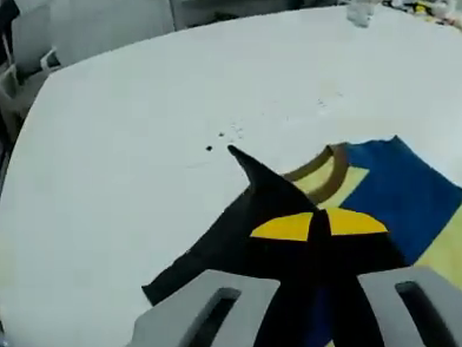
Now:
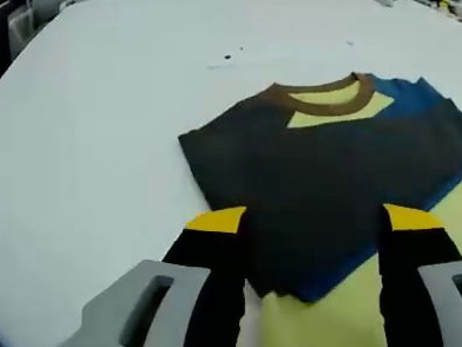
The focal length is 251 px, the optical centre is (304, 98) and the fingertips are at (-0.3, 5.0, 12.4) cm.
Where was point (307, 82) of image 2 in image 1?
[286, 168]
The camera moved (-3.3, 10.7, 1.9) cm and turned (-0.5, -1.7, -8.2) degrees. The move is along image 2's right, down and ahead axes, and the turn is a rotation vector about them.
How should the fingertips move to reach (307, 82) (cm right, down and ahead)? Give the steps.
Same point in image 1: (286, 168)
Lens distortion: small
Corrected for the turn = (286, 168) rotated by (0.5, 1.7, 8.2) degrees = (284, 163)
Parallax in y = 163 − 82 = 81 px
Pixels from centre = 163 − 98 = 65 px
Depth = (focal length × move down − pixels from centre × move ahead) / parallax = (251 × 10.7 − 65 × 1.9) / 81 = (2685.7 − 123.5) / 81 = 2562.2 / 81 = 31.6 cm
Right of the camera = (x − centre x) × depth / focal length = (307 − 304) × 31.6 / 251 = 0.4 cm
Down from the camera = (y − centre y) × depth / focal length = (82 − 98) × 31.6 / 251 = -2.0 cm
Offset = (right, down, depth) − fingertips = (0.4, -2.0, 31.6) − (-0.3, 5.0, 12.4) = (0.7, -7.0, 19.2) cm
Between the fingers? no
